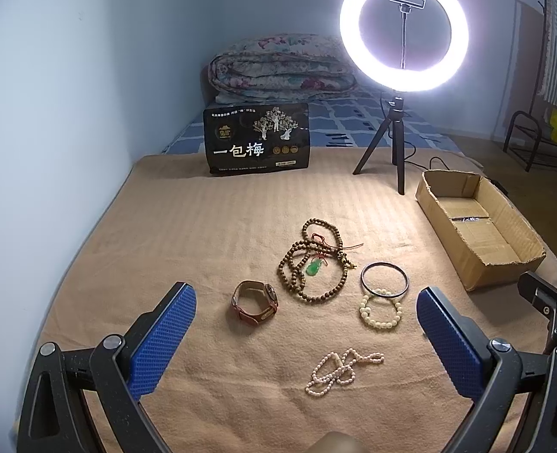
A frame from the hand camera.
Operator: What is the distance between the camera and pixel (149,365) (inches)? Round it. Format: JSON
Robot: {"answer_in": 3}
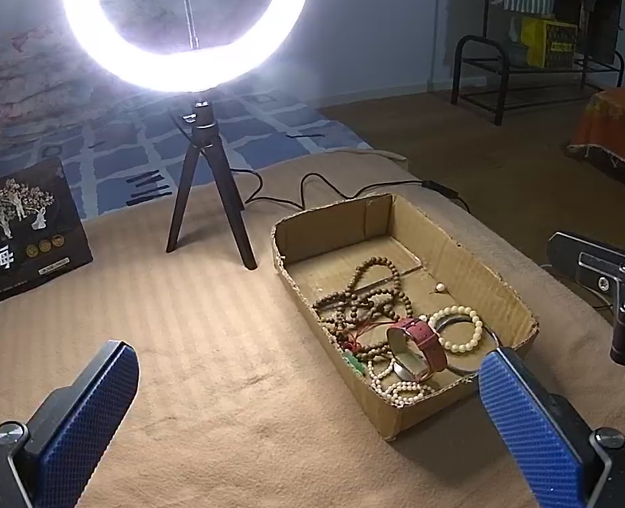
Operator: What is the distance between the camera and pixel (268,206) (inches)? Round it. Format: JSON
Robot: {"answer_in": 24}
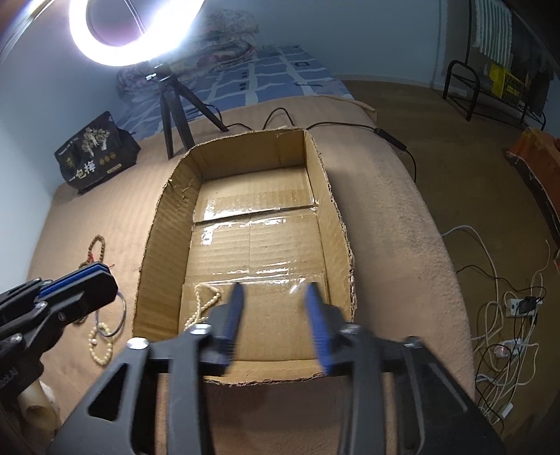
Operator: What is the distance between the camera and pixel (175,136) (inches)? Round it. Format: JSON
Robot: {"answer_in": 17}
